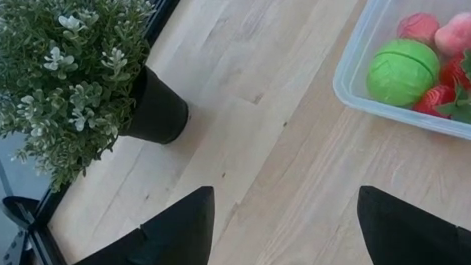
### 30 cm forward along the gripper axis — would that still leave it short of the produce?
No.

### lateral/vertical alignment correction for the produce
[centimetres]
right: 13.5, up: 4.3

